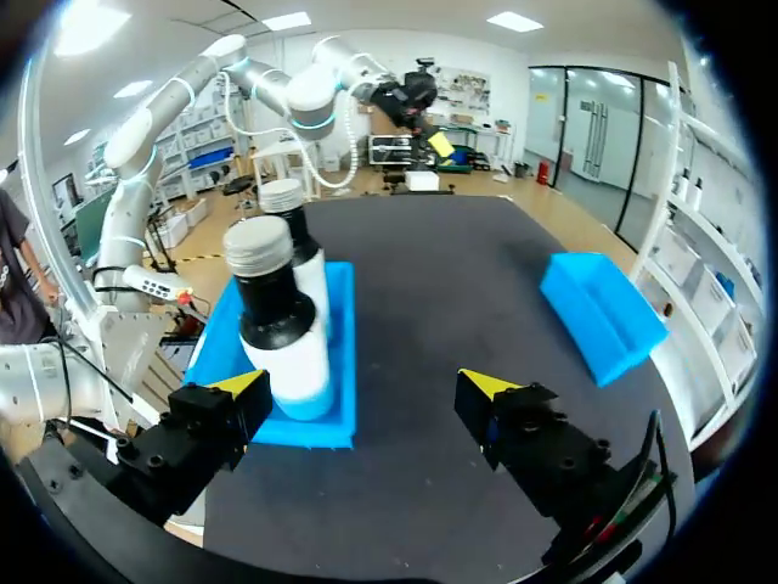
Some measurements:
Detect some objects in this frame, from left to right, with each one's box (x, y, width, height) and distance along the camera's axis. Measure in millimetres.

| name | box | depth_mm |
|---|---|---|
| white shelving rack | [156, 92, 92, 108] | 2935 |
| white storage bin | [159, 214, 29, 34] | 2098 |
| blue tray | [184, 262, 172, 187] | 255 |
| white storage bin | [186, 198, 22, 30] | 2515 |
| blue plastic bin | [190, 146, 43, 23] | 3153 |
| white box | [196, 128, 17, 16] | 3011 |
| white box | [210, 119, 17, 18] | 3008 |
| black stool | [222, 175, 36, 45] | 2122 |
| black and white bottle | [224, 217, 109, 204] | 157 |
| black and white bottle | [259, 179, 70, 152] | 196 |
| white box | [323, 155, 17, 18] | 3782 |
| white box | [405, 170, 34, 21] | 2423 |
| red fire extinguisher | [536, 161, 13, 24] | 3337 |

